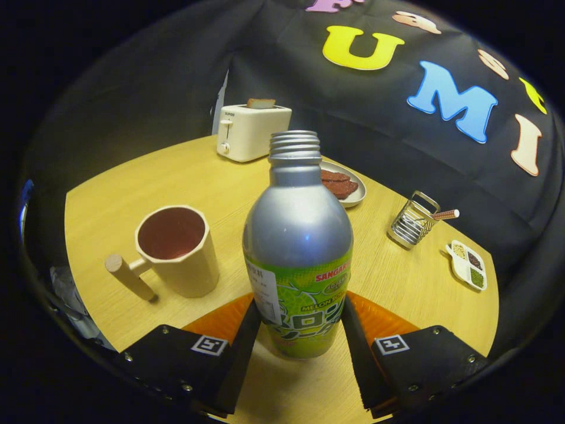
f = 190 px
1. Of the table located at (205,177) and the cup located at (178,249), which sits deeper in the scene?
Looks like the table.
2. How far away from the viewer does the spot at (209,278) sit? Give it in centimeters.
The depth is 19.7 cm.
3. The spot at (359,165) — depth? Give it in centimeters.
About 66.4 cm.
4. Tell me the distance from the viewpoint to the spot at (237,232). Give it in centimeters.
About 32.0 cm from the camera.
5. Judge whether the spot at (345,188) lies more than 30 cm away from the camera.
Yes
